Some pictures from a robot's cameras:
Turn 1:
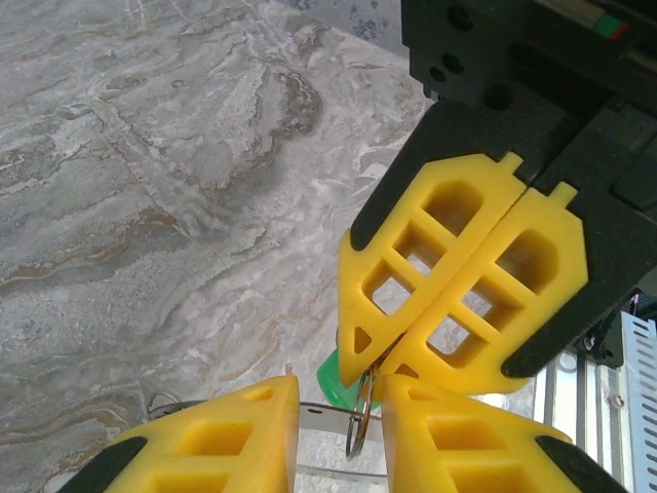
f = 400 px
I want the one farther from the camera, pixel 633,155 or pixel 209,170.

pixel 209,170

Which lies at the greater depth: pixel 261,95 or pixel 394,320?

pixel 261,95

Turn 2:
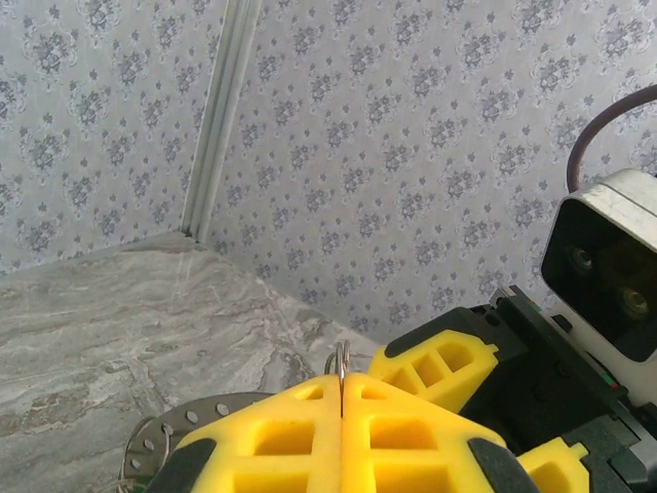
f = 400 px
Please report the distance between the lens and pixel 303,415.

~71 mm

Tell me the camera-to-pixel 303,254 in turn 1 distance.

~359 mm

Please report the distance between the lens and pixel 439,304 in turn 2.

~717 mm

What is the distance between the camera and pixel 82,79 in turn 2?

~551 mm

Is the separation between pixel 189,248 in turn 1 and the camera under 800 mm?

yes

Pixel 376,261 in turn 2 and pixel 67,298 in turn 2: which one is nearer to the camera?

pixel 67,298 in turn 2

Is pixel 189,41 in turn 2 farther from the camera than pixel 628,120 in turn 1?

yes

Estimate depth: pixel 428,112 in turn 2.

~656 mm

